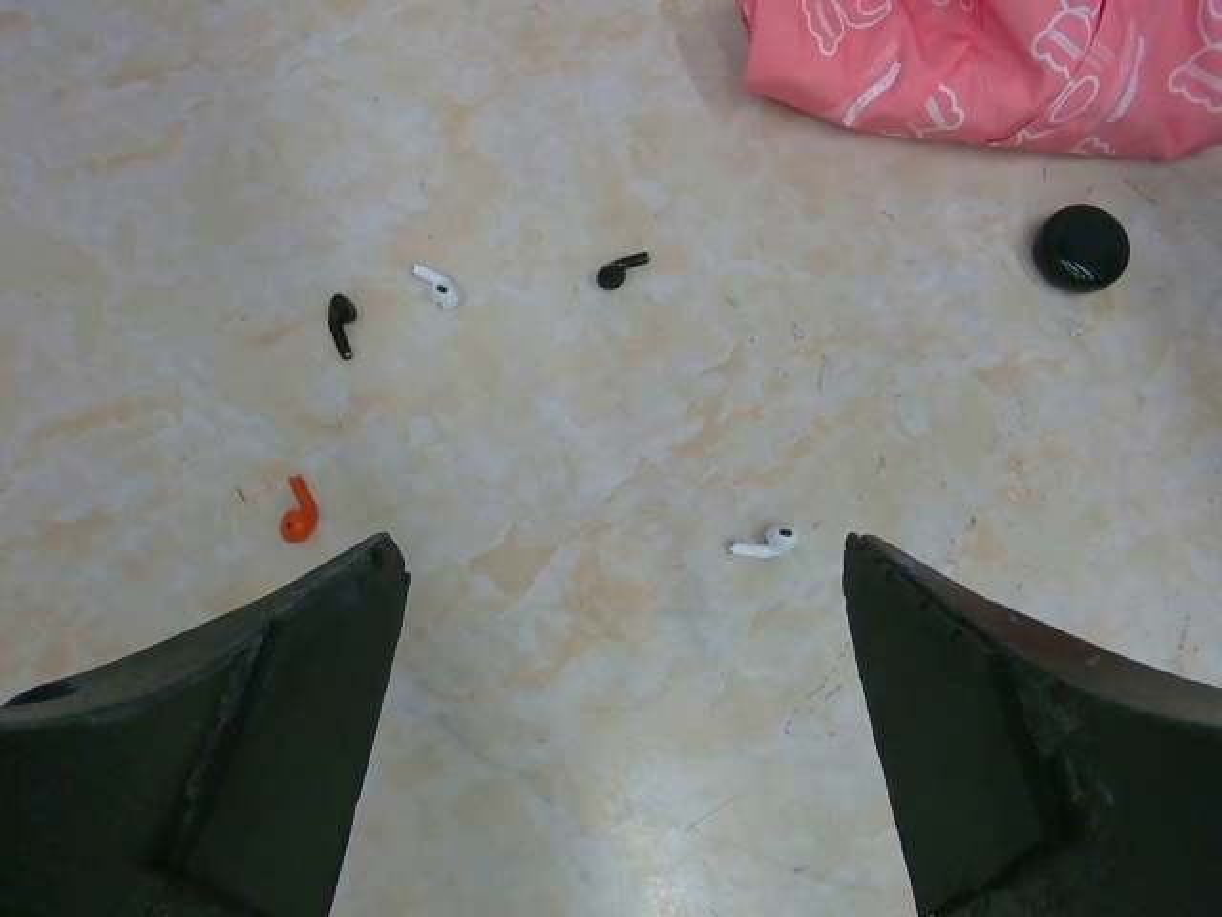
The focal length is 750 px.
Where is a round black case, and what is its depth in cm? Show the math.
Position in the image: (1083, 247)
Edge pixels: (1032, 248), (1129, 248)
Span in pixels = 1129 - 1032 = 97 px
Actual span ≈ 4.9 cm
Depth = focal length × actual span / span in pixels = 750 × 4.9 / 97 = 37.9 cm
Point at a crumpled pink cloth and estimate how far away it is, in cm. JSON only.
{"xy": [993, 65], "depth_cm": 38.3}
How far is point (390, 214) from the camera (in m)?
0.396
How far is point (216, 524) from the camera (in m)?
0.352
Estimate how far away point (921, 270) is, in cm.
40.6
